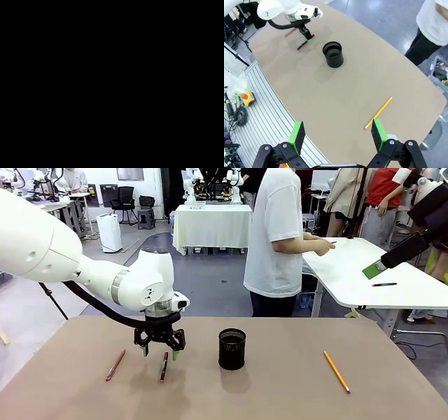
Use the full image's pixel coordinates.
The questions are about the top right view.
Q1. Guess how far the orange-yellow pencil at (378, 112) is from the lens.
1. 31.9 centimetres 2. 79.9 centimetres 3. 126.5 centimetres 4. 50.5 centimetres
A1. 4

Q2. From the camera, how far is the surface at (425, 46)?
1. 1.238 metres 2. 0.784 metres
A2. 2

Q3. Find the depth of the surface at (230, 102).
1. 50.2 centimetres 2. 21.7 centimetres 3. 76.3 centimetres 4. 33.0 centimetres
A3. 3

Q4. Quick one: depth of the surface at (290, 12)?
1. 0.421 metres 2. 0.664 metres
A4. 1

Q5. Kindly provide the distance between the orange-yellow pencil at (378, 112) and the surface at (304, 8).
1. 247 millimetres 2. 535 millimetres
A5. 2

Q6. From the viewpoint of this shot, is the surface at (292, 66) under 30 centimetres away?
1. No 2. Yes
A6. 1

